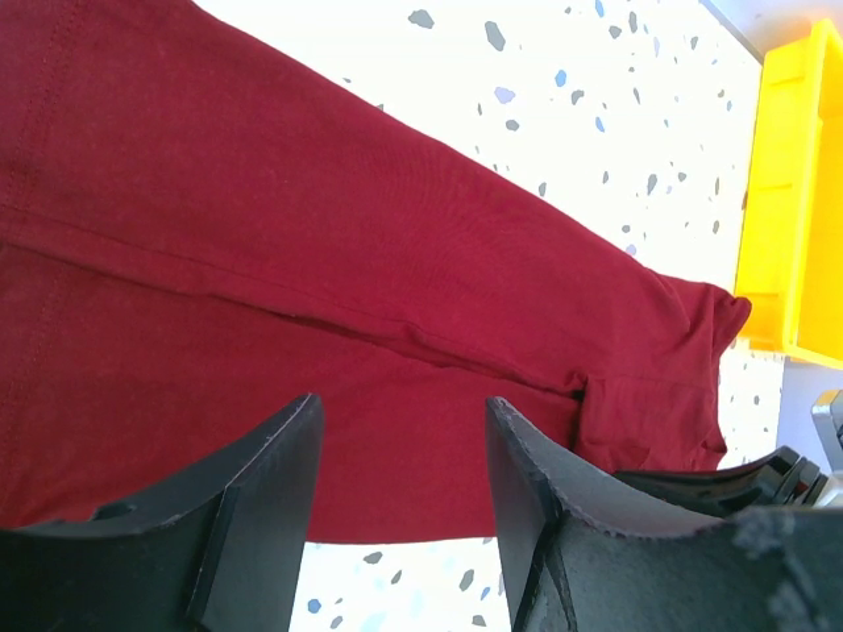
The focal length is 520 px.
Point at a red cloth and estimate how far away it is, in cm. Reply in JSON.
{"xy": [229, 237], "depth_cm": 24.0}
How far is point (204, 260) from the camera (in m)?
0.23
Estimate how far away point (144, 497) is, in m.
0.08
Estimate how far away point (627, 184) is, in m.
0.45
